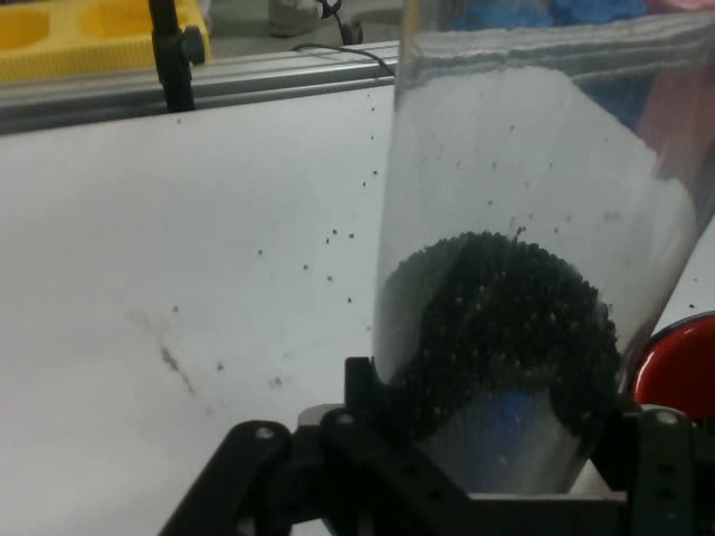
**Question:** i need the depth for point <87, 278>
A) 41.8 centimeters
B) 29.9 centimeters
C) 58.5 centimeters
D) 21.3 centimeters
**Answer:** A

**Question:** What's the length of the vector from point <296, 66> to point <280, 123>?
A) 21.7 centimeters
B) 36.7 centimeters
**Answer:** A

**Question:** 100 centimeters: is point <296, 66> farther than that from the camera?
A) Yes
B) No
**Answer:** B

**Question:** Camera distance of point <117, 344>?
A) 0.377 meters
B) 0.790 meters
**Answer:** A

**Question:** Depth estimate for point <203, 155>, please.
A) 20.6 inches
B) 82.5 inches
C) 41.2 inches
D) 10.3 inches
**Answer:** A

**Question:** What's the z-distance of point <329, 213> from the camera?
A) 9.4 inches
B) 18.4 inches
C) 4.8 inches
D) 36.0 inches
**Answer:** B

